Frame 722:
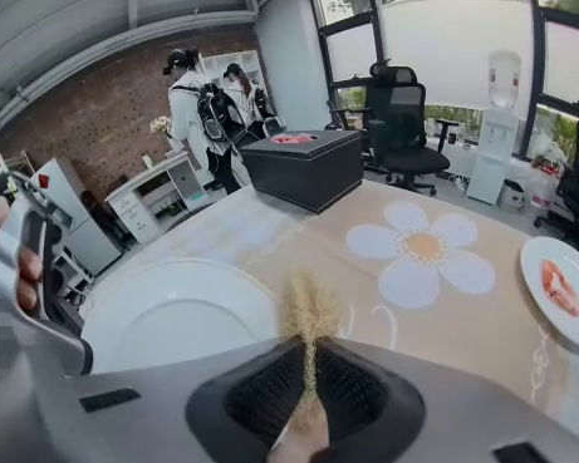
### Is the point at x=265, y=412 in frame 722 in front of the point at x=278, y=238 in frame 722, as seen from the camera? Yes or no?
yes

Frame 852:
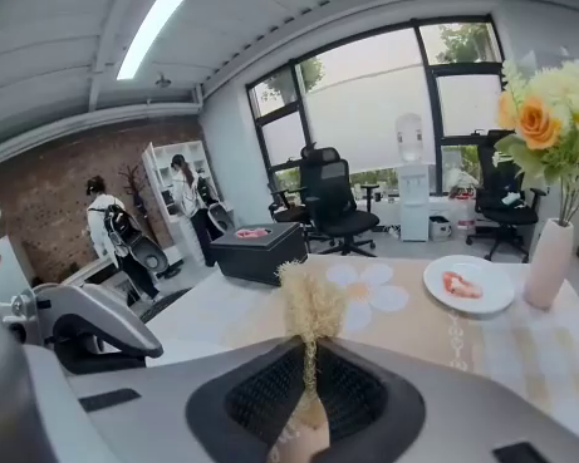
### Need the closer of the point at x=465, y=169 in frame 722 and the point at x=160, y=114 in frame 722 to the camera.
the point at x=465, y=169 in frame 722

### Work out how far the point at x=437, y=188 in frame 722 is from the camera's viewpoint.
1537 millimetres

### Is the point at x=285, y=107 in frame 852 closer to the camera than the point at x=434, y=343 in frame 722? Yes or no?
no

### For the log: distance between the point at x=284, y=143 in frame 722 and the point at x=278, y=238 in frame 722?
161 millimetres

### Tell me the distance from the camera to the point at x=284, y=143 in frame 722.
303 millimetres

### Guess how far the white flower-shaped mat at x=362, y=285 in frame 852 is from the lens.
311 millimetres

